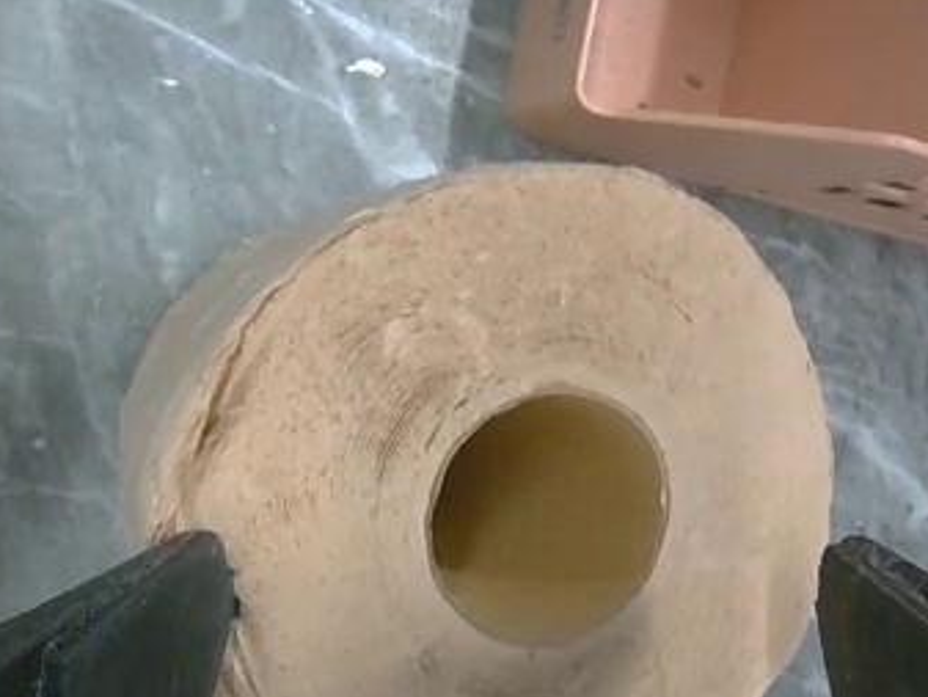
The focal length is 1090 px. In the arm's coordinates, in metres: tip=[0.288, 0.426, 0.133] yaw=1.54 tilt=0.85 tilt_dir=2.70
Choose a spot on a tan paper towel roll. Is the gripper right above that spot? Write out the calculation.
Tan paper towel roll: pixel (488, 516)
Spot straight below the gripper: (443, 494)
Error right in the image ≈ 0.009 m
Error up in the image ≈ -0.005 m
Image right, in the arm's axes = (cos(yaw), sin(yaw)) = (cos(1.54), sin(1.54)) = (0.031, 1.000)
Image up, in the arm's axes = (-sin(yaw), cos(yaw)) = (-1.000, 0.031)
Move = error right × image right + error up × image up = 0.009 × (0.031, 1.000) + (-0.005) × (-1.000, 0.031) = (0.005, 0.009) m
New position = tip + move = (0.288, 0.426) + (0.005, 0.009) = (0.293, 0.435) m
Length of the move = √(0.005² + 0.009²) = 0.010 m
Lined up (within 0.02 m)? 0.010 < 0.02, so yes
